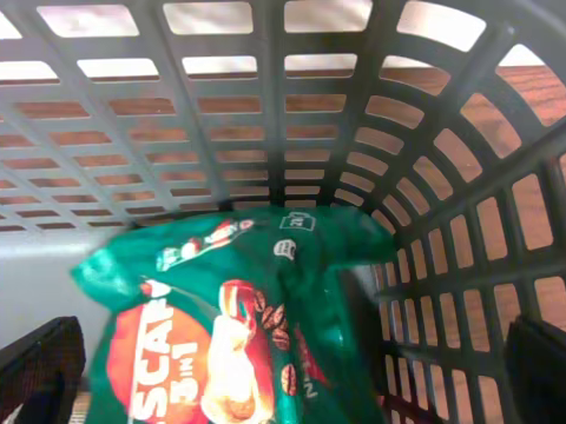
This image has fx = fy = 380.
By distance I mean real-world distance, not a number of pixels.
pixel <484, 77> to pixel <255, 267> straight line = 13.9 cm.
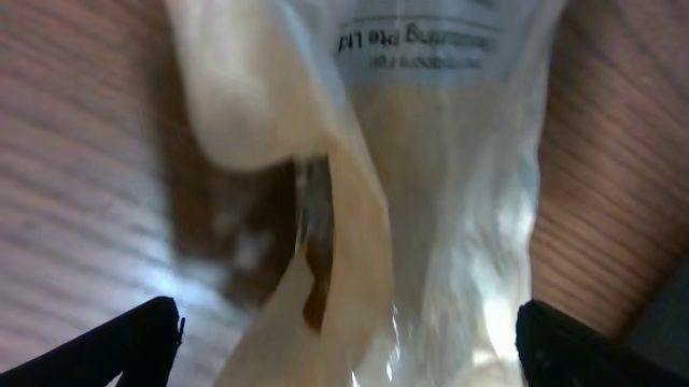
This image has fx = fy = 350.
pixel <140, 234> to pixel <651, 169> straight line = 19.5 cm.
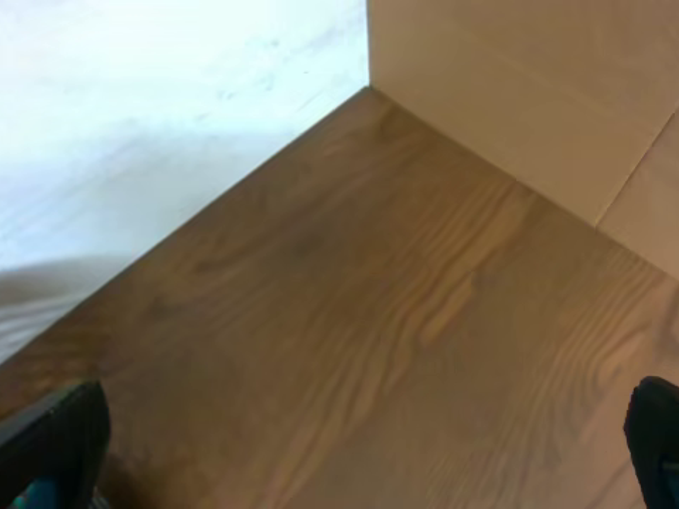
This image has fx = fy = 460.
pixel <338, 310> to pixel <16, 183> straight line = 34.9 cm.
